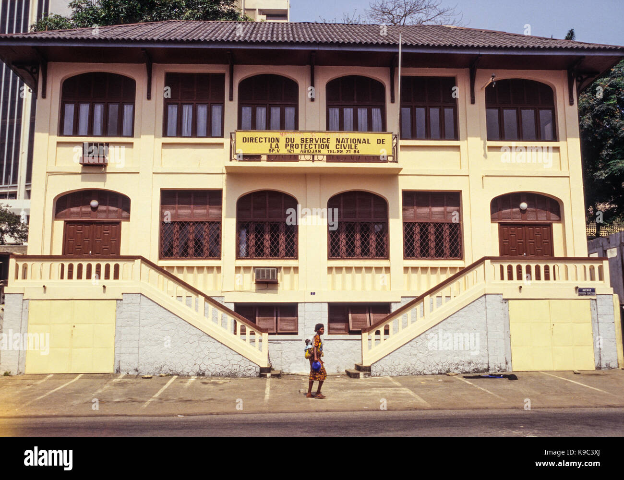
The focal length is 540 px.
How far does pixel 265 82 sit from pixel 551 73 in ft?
32.4

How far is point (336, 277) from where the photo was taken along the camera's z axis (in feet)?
57.7

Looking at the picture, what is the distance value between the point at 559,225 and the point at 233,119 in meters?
11.5

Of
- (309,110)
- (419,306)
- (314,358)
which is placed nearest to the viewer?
(314,358)

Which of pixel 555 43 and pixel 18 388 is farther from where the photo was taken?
pixel 555 43

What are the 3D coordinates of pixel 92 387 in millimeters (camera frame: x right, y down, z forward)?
(-5345, 3593, 13266)

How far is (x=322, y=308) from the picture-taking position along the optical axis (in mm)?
17234

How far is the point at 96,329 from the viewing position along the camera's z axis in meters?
15.0

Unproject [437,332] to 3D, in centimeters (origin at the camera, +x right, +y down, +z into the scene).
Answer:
(350, 258, 1520)

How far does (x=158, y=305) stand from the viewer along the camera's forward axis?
49.2ft

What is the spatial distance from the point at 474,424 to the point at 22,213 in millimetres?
45208

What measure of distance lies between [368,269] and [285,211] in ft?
10.9

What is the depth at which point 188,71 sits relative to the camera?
1834 centimetres

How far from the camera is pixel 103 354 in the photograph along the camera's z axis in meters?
14.9

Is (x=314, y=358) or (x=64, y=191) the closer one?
(x=314, y=358)

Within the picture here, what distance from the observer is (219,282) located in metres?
17.4

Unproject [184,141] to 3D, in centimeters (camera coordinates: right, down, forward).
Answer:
(-423, -326, 1803)

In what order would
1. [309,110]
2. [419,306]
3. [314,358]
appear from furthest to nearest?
1. [309,110]
2. [419,306]
3. [314,358]

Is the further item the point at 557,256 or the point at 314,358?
the point at 557,256

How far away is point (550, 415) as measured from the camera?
10219 millimetres

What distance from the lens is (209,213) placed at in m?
17.9

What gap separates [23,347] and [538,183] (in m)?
16.6
